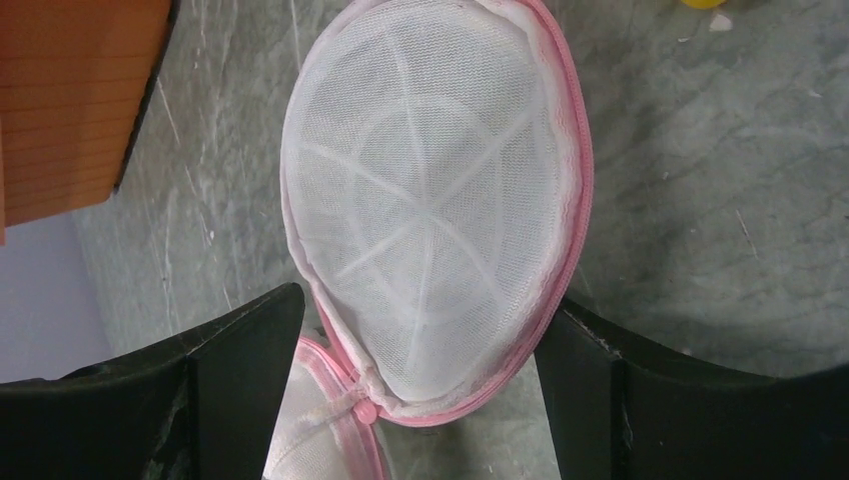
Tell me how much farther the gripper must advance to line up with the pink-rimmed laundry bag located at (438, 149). 3.2 centimeters
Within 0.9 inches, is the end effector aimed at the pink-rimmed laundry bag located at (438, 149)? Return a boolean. false
